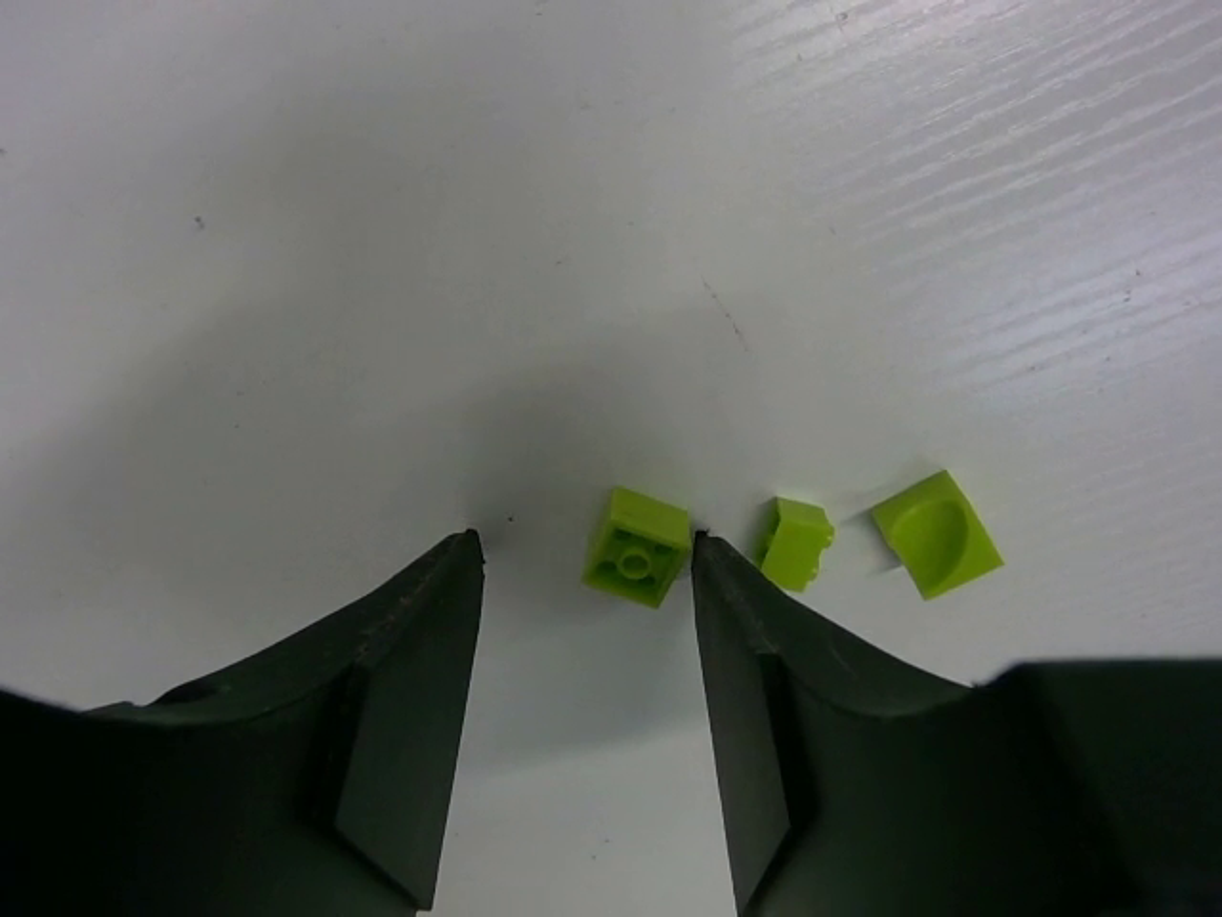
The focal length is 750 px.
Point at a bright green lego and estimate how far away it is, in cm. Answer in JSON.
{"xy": [930, 526], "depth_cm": 14.1}
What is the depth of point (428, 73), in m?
0.11
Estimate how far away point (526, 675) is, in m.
0.17
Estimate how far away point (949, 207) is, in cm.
11.9
